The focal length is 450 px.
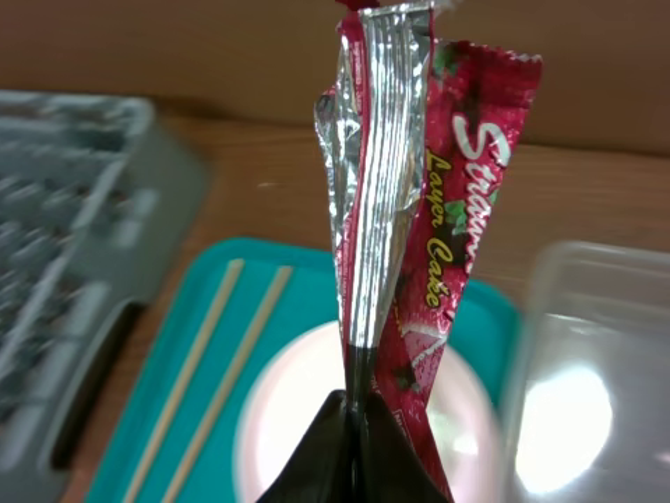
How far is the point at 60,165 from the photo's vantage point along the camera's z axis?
522 mm

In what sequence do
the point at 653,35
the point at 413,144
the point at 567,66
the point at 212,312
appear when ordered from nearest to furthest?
1. the point at 413,144
2. the point at 653,35
3. the point at 567,66
4. the point at 212,312

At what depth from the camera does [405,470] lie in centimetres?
6.1

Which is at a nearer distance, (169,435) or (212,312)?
(169,435)

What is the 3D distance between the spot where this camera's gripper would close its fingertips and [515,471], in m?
0.256

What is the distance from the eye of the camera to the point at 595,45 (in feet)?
0.976

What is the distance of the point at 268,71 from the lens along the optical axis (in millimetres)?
435

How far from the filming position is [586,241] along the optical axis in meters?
0.354

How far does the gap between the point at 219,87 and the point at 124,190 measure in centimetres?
15.5

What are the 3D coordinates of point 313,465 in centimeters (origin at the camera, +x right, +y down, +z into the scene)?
(-0.3, 3.0, 6.3)

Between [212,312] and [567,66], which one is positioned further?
[212,312]

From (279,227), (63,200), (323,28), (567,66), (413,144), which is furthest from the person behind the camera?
(63,200)

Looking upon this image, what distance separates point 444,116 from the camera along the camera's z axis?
97mm

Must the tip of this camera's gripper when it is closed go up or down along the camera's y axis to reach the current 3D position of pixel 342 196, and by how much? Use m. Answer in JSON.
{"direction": "up", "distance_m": 0.045}

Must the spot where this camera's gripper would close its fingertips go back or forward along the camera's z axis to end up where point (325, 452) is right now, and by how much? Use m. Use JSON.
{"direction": "back", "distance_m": 0.028}

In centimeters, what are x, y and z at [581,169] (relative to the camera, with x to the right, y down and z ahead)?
(21.3, -7.1, 38.1)

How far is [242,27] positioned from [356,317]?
1.242 ft

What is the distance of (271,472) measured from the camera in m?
0.339

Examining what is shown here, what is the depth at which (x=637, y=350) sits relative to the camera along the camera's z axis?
30.2cm

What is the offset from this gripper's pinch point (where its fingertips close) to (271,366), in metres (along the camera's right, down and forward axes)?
(-0.053, 0.056, 0.262)

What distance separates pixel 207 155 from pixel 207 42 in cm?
13.0

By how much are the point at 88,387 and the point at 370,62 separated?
42.4cm

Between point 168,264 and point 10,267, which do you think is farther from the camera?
point 10,267

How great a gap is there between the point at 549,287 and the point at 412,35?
11.74 inches

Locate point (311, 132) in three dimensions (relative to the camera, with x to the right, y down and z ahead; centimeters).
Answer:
(-2.4, -12.8, 48.8)

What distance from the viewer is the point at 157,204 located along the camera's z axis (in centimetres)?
44.3

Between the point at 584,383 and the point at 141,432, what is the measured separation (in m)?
0.353
